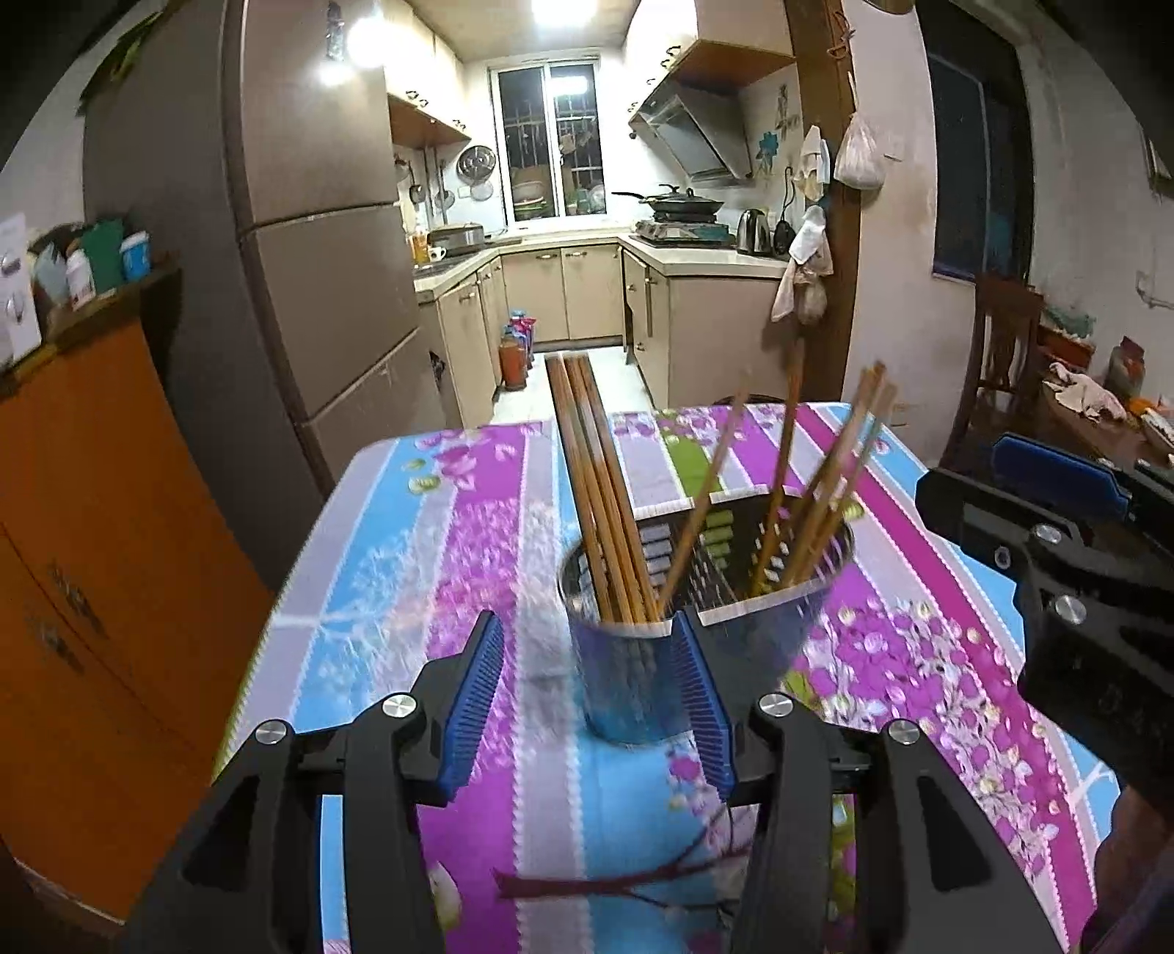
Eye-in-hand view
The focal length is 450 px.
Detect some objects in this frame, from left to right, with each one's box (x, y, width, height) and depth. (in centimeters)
wooden chopstick: [546, 354, 72, 268], 20.9 cm
wooden chopstick: [566, 359, 79, 264], 22.3 cm
wooden chopstick: [572, 356, 85, 266], 22.8 cm
black frying pan: [613, 186, 111, 33], 180.6 cm
gas stove: [634, 220, 99, 28], 177.8 cm
range hood: [636, 82, 116, 103], 150.3 cm
wooden chopstick: [657, 375, 92, 244], 23.9 cm
electric kettle: [736, 208, 37, 49], 156.7 cm
wooden chopstick: [781, 364, 105, 225], 22.4 cm
white plastic bag: [795, 275, 33, 51], 124.3 cm
wooden chopstick: [796, 384, 101, 198], 21.6 cm

